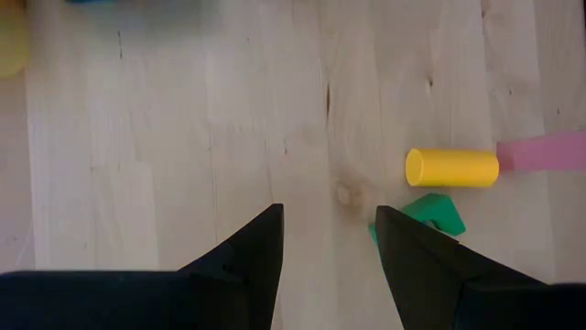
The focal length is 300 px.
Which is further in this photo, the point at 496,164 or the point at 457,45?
the point at 457,45

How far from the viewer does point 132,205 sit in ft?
0.766

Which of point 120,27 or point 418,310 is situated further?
point 120,27

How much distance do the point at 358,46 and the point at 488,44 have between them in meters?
0.113

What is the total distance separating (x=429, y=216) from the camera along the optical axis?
214mm

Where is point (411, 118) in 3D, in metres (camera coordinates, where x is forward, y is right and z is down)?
(0.246, 0.096, -0.041)

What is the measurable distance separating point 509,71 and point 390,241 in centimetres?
24.7

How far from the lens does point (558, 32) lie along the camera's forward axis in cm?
25.5

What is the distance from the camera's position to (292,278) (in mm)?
239

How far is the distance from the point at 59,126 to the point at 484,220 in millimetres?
355

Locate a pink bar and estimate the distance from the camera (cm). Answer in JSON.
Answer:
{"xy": [545, 150], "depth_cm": 20.0}

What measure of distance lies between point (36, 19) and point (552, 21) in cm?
42.9

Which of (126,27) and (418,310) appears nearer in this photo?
(418,310)

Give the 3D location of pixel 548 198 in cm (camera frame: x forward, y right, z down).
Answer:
(25.1, 21.7, 2.6)

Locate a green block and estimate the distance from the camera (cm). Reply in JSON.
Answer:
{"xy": [431, 213], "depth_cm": 21.4}

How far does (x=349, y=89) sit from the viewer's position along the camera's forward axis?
0.802ft

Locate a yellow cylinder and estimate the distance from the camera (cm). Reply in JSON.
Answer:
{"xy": [454, 169], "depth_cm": 21.6}

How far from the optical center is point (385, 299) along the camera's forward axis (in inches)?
9.54

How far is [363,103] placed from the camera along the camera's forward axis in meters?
0.245

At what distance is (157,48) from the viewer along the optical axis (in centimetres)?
23.8
